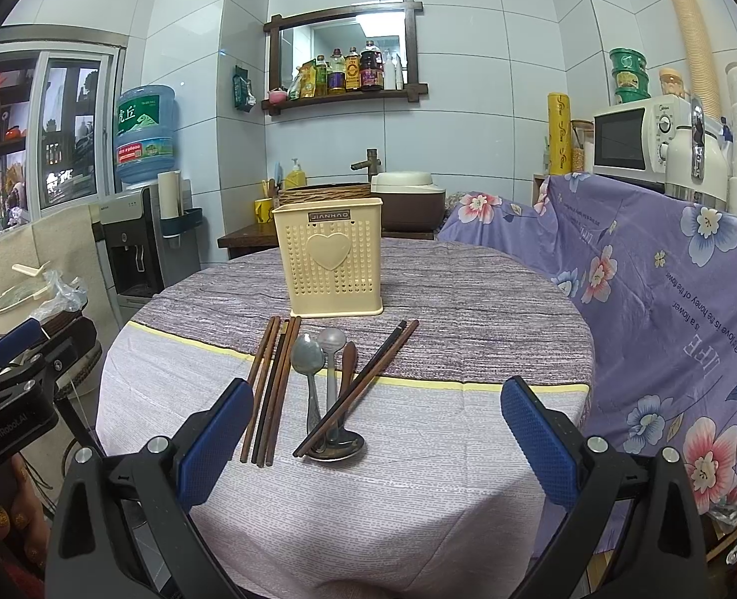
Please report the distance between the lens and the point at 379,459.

Approx. 209 mm

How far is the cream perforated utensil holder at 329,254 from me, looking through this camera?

Approx. 392 mm

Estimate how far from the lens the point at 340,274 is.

Approx. 406 mm

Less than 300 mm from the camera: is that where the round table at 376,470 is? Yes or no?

Yes

